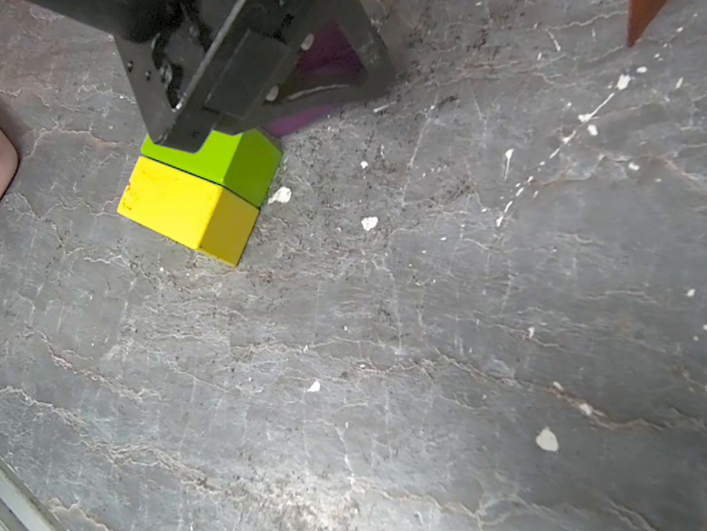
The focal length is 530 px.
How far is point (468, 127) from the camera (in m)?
0.23
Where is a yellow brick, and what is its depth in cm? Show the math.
Pixel: (173, 201)
Edge pixels: (128, 184), (249, 235)
Span in pixels = √((249 - 128)² + (235 - 184)²) = 131 px
Physical span ≈ 6.4 cm
Distance from the camera = focal length × physical span / span in pixels = 530 × 6.4 / 131 = 25.9 cm
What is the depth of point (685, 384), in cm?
17.8
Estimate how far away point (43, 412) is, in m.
0.30
